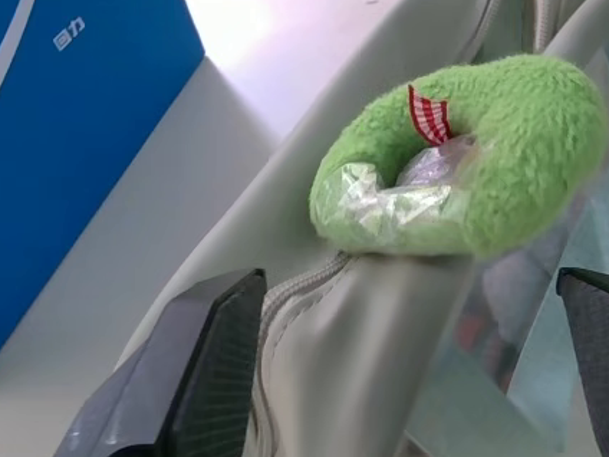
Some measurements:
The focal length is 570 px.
For the log: distance between the spot at (296, 171) and the keychain at (477, 167), in cm? 6.8 cm
the depth at the keychain at (477, 167), in cm? 10.2 cm
Guess how far the spot at (605, 410) is from the lens. I need it in cm. 8.2 cm
How much distance separates the camera from the spot at (216, 124), in cm? 43.3 cm
closest to cam between the spot at (94, 247) and the spot at (203, 91)? The spot at (94, 247)
Please tell me the depth of the spot at (296, 171) as seen from the camera. I need it in cm. 16.0 cm
Judging from the image, how far is the spot at (519, 161) from the spot at (529, 124), in cm? 0.8 cm
how far away is the spot at (519, 161) from the camera in this shot
I need it in cm. 9.6 cm
